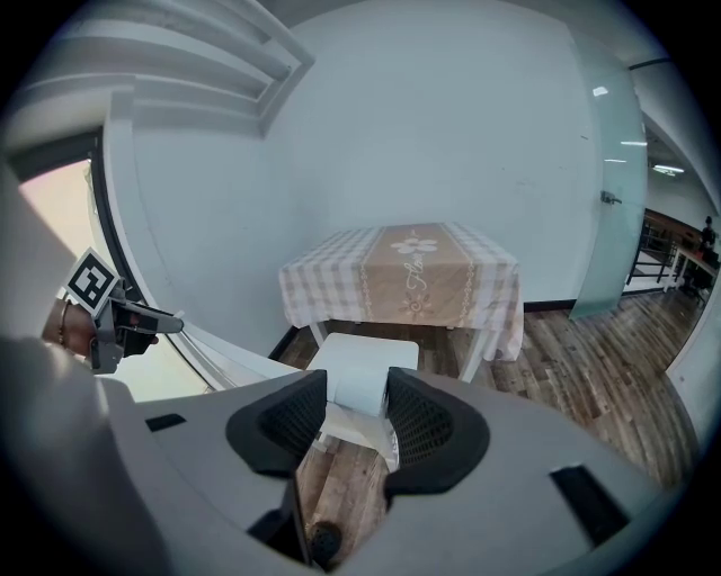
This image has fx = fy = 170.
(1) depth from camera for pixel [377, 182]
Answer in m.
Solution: Approximately 0.955 meters
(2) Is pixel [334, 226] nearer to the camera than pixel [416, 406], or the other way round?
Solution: Pixel [416, 406]
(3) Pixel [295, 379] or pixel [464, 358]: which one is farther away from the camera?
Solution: Pixel [464, 358]
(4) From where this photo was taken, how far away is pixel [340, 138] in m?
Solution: Approximately 0.869 meters
